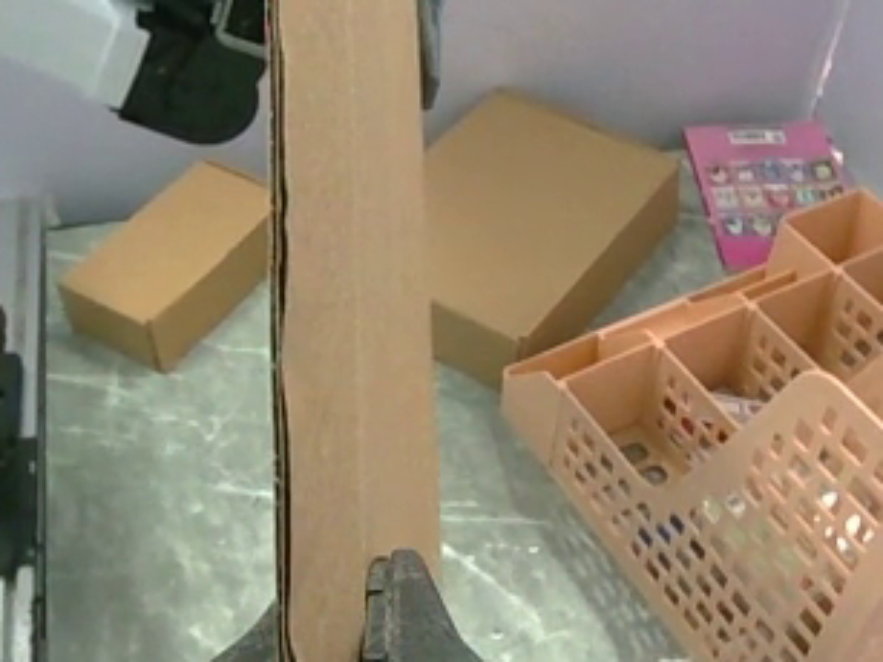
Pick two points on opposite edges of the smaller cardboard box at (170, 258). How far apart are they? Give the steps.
Real size ≈ 10.8 cm
Endpoints: (133, 219), (224, 315)
Apparent size = √((224 - 133)² + (315 - 219)²) = 132 px
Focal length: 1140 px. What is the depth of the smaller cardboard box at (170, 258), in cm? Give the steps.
Depth = focal length × real size / apparent size = 1140 × 10.8 / 132 = 93.3 cm
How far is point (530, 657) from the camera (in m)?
0.714
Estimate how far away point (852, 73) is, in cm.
102.8
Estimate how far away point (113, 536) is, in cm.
77.1
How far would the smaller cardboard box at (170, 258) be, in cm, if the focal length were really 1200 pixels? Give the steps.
Depth = focal length × real size / apparent size = 1200 × 10.8 / 132 = 98.2 cm
